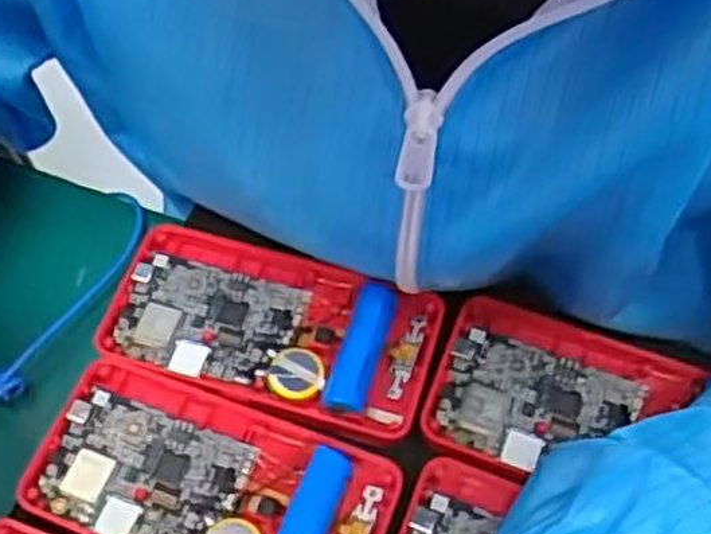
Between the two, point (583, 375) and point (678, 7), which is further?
point (583, 375)

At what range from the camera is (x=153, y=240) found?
366 millimetres

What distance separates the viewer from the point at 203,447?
1.047ft

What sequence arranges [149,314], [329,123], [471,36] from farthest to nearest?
1. [149,314]
2. [329,123]
3. [471,36]

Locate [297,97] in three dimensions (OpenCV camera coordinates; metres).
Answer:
(-0.018, -0.052, 0.285)

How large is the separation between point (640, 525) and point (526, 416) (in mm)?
112

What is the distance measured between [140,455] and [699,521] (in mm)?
183

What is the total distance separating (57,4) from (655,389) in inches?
10.44

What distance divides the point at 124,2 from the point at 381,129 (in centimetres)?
8.9

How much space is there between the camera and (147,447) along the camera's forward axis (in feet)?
1.046

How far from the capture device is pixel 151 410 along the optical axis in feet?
1.072

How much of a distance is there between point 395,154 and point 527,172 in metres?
0.038

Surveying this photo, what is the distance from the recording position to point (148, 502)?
1.009 feet

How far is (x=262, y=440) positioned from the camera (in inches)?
12.65

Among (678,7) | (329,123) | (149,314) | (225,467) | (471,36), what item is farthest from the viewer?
(149,314)

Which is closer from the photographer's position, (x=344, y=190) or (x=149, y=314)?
(x=344, y=190)

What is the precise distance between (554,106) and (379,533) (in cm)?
14.5

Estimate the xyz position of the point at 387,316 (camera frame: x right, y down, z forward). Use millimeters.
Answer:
(12, 18, 342)

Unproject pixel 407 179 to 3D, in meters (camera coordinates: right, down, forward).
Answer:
(0.015, -0.026, 0.280)

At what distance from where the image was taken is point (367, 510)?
308 millimetres

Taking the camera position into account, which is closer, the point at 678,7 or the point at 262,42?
the point at 678,7

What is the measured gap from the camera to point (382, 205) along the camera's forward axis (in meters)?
0.296

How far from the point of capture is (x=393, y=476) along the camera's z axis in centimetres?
31.1
